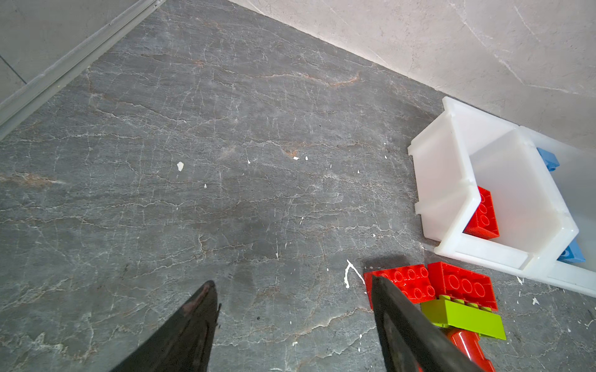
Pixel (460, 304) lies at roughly 19.9 cm from the camera.
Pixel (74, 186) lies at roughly 18.8 cm from the camera.
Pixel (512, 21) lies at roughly 35.7 cm from the camera.
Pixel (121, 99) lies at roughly 23.9 cm from the camera.
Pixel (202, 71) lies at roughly 28.9 cm from the camera.
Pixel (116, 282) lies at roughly 16.6 cm from the camera.
